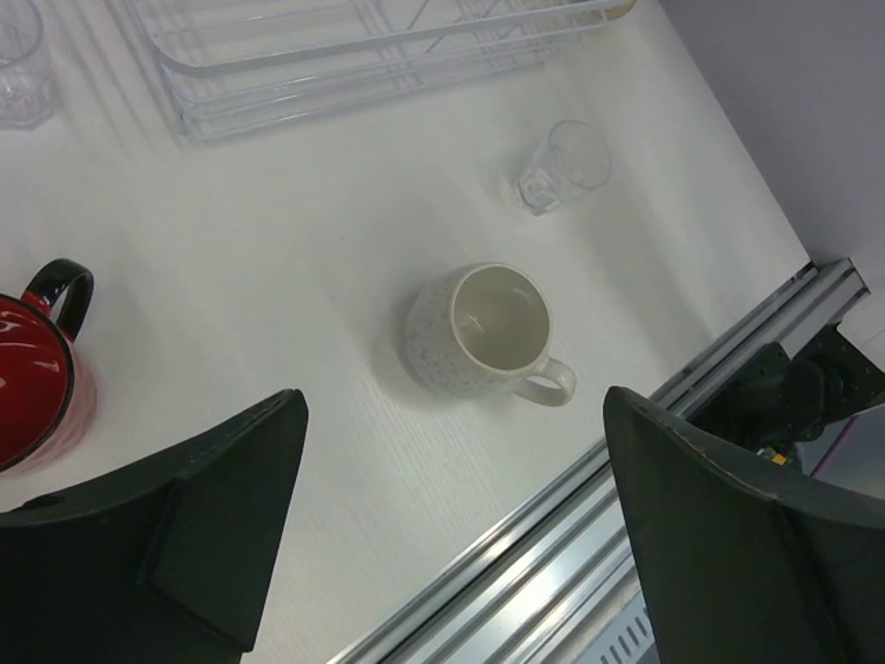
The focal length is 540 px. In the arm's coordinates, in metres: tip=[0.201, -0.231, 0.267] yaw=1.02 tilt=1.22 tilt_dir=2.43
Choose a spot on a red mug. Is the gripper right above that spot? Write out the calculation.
Red mug: pixel (29, 381)
Where the gripper would land: (309, 464)
Gap right in the image: about -0.169 m
Gap up in the image: about 0.042 m
Image right, in the arm's axes = (cos(yaw), sin(yaw)) = (cos(1.02), sin(1.02)) = (0.523, 0.852)
Image up, in the arm's axes = (-sin(yaw), cos(yaw)) = (-0.852, 0.523)
Move = gap right * image right + gap up * image up = -0.169 * (0.523, 0.852) + 0.042 * (-0.852, 0.523) = (-0.124, -0.122) m
New position = tip + move = (0.201, -0.231) + (-0.124, -0.122) = (0.077, -0.353) m
Distance to move = sqrt((-0.124)^2 + (-0.122)^2) = 0.174 m
Lined up (within 0.02 m)? 0.174 >= 0.02, so no
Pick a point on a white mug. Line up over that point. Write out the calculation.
White mug: pixel (480, 334)
Where the gripper would land: (309, 464)
Gap right in the image: about 0.116 m
Gap up in the image: about 0.099 m
Image right, in the arm's axes = (cos(yaw), sin(yaw)) = (cos(1.02), sin(1.02)) = (0.523, 0.852)
Image up, in the arm's axes = (-sin(yaw), cos(yaw)) = (-0.852, 0.523)
Move = gap right * image right + gap up * image up = 0.116 * (0.523, 0.852) + 0.099 * (-0.852, 0.523) = (-0.024, 0.151) m
New position = tip + move = (0.201, -0.231) + (-0.024, 0.151) = (0.177, -0.080) m
Distance to move = sqrt((-0.024)^2 + 0.151^2) = 0.153 m
Already lined up (within 0.02 m)? 0.153 >= 0.02, so no
